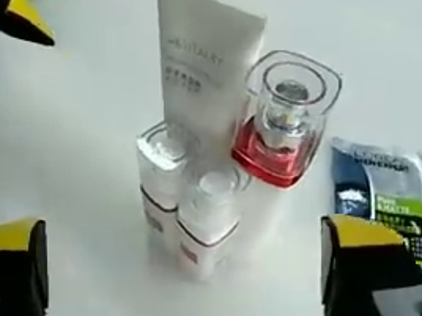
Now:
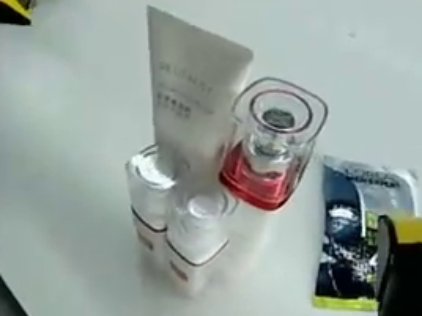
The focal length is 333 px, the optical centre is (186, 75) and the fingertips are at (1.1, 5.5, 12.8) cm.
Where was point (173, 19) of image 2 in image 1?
out of view
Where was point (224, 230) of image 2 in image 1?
[236, 207]
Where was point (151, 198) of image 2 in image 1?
[162, 177]
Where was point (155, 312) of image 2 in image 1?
[163, 296]
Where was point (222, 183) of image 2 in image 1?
[235, 159]
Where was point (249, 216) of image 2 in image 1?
[262, 192]
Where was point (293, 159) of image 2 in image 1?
[307, 133]
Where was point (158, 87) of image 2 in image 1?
[167, 61]
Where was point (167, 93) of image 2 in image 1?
[177, 67]
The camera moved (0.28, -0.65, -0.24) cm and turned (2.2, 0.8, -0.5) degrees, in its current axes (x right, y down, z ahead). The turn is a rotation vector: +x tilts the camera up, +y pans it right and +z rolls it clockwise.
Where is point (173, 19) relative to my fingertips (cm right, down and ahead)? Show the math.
Same point in image 1: out of view, so can't triangulate
Depth ~ 15.0 cm
Right of the camera = (x - centre x) * depth / focal length = (173 - 186) * 15.0 / 333 = -0.6 cm
Down from the camera = (y - centre y) * depth / focal length = (19 - 75) * 15.0 / 333 = -2.5 cm
From the fingertips = (right, down, depth) - fingertips = (-0.6, -2.5, 15.0) - (1.1, 5.5, 12.8) = (-1.7, -8.0, 2.2) cm
Is that point where the fingertips would close? no
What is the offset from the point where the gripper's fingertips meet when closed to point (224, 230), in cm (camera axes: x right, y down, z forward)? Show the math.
Same point in image 1: (236, 207)
Lens distortion: too large to triangulate
Depth ~ 15.3 cm
Right of the camera ~ 1.9 cm
Down from the camera ~ 7.8 cm
From the fingertips = (right, down, depth) - fingertips = (1.9, 7.8, 15.3) - (1.1, 5.5, 12.8) = (0.8, 2.3, 2.5) cm
Is that point where the fingertips would close? no
